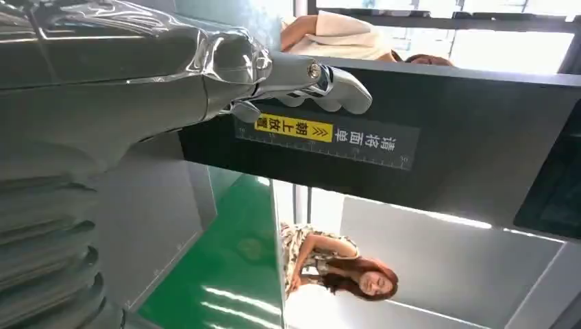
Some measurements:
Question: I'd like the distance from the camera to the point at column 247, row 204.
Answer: 703 mm

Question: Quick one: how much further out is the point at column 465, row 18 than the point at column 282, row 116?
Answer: 2176 mm

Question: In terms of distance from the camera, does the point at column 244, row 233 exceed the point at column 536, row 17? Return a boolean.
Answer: false

